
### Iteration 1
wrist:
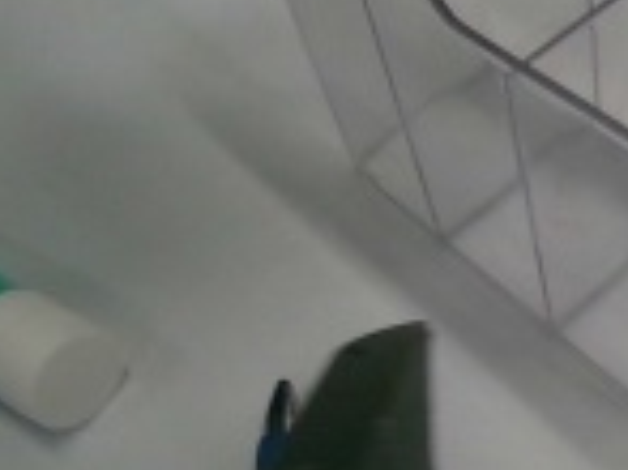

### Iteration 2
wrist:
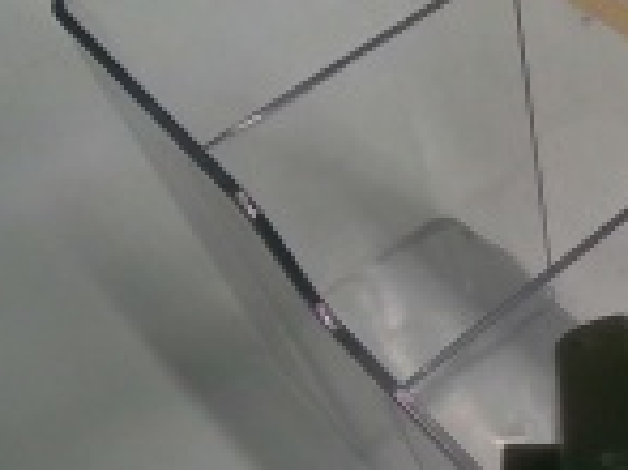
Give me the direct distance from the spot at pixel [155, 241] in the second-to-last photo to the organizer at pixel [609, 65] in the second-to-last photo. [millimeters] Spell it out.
one hundred thirty-four millimetres
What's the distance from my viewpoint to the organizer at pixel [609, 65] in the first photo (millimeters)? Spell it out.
two hundred fifty-four millimetres

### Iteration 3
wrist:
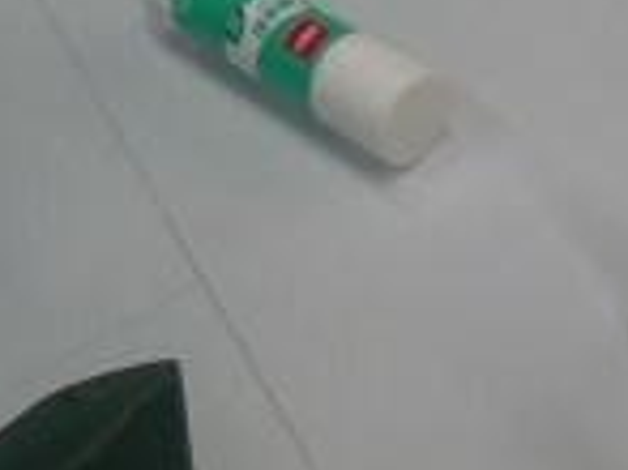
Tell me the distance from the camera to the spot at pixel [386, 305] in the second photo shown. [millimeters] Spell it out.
two hundred thirty-three millimetres
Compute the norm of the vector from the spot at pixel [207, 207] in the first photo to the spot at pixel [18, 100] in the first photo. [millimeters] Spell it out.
eighty-nine millimetres
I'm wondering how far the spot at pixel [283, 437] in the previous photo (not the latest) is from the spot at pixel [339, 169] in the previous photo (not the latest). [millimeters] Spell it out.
sixty-six millimetres
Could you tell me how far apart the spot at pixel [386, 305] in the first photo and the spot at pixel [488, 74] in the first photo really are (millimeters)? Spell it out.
eighty-two millimetres
